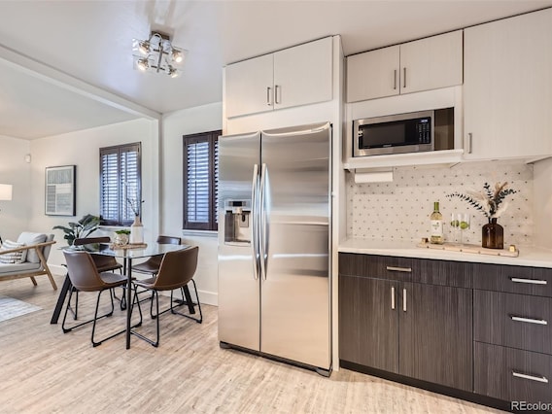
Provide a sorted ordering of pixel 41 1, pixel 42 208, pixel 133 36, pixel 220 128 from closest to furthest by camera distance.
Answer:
pixel 41 1, pixel 133 36, pixel 220 128, pixel 42 208

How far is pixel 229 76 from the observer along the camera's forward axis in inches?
104

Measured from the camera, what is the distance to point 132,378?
2068 millimetres

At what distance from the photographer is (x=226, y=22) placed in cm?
207

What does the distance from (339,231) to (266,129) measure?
104 cm

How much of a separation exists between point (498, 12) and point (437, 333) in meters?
2.21

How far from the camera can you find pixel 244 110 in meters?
2.57

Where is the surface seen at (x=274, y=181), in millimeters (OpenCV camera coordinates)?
(-16, -208, 2302)

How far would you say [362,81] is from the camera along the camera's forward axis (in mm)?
2422

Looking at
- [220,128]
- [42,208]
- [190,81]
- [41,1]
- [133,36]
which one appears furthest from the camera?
[42,208]

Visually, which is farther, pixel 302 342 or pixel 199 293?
pixel 199 293

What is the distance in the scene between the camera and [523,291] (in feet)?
5.87

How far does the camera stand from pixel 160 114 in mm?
4029

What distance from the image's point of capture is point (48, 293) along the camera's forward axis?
4.00m

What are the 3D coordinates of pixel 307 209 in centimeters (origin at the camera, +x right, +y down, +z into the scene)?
(24, 2, 221)

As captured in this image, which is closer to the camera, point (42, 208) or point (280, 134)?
point (280, 134)

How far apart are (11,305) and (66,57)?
3104mm

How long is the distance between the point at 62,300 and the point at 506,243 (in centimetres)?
418

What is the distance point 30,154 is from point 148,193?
3409 millimetres

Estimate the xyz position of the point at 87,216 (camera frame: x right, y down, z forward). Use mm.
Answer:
(-2994, 146, 4405)

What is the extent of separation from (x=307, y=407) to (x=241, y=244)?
4.06 ft

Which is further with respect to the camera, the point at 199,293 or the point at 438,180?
the point at 199,293

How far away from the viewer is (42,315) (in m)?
3.18
